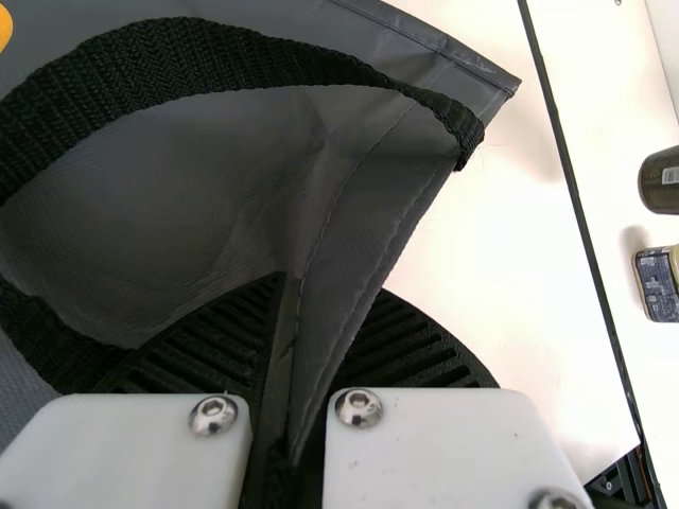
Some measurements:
Input: What's the depth to the point at (549, 216)?
1. 23 cm 2. 93 cm 3. 11 cm 4. 46 cm
Output: 4.
Input: What's the depth to the point at (503, 132)?
1. 26 cm 2. 45 cm 3. 15 cm 4. 77 cm
Output: 2.
Input: What's the depth to the point at (164, 130)?
1. 11 cm 2. 19 cm
Output: 2.
Input: What's the depth to the point at (196, 144)?
1. 20 cm 2. 10 cm
Output: 1.
Input: What's the depth to the point at (418, 241)?
1. 19 cm 2. 9 cm 3. 37 cm
Output: 3.
